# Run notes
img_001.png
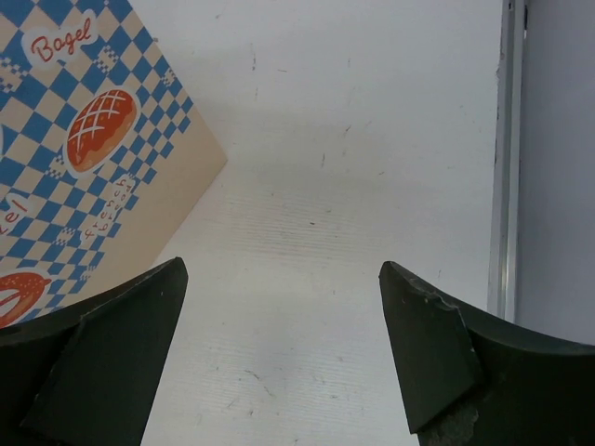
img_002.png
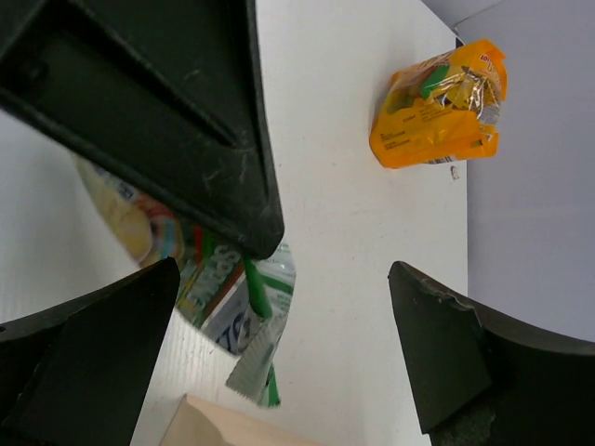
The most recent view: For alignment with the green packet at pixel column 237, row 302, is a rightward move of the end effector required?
no
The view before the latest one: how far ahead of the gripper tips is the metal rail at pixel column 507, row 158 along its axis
24.1 centimetres from the fingertips.
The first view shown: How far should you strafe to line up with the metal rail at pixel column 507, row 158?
It's 24.4 centimetres right.
